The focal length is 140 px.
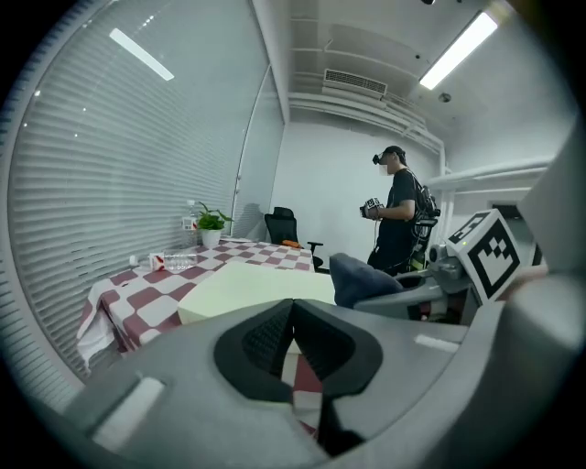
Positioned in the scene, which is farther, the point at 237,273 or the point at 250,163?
the point at 250,163

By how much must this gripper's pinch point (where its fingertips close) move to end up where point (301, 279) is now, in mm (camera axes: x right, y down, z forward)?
(18, 80, 259)

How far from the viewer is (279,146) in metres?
1.981

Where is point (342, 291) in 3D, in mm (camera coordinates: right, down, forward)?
(61, 73, 154)

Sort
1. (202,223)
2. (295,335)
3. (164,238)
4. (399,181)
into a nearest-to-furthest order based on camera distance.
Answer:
(295,335), (164,238), (202,223), (399,181)

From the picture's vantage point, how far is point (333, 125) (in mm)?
2088

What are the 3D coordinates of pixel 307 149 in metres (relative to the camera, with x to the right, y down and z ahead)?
(0.250, -1.384, 2.120)

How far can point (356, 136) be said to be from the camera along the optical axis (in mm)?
2098

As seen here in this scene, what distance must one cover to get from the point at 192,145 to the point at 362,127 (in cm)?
284.6

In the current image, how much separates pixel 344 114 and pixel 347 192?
4.373ft

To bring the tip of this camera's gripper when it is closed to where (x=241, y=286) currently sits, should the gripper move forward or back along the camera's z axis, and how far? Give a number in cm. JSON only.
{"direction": "forward", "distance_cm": 17.8}

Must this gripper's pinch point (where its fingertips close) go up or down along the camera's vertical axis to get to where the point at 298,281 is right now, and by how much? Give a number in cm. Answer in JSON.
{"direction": "down", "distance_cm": 8.0}

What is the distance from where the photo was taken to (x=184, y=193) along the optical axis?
53.3cm

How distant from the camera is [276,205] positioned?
85.24 inches

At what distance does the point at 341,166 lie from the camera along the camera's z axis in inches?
84.31

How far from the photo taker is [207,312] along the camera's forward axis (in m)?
0.186

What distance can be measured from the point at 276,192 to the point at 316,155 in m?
0.938

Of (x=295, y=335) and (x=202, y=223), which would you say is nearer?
(x=295, y=335)

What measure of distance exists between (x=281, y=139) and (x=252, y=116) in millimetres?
1232

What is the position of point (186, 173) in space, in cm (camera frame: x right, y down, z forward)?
(-48.3, -26.6, 51.1)

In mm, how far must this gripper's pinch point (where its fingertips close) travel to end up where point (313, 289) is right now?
240

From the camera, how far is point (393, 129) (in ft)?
5.815

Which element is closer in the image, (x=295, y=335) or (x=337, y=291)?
(x=295, y=335)

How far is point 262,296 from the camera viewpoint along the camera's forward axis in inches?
10.54

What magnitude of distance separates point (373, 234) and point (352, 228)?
0.409 m

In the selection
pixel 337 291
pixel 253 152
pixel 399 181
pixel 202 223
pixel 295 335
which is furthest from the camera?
pixel 253 152

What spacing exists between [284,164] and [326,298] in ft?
7.313
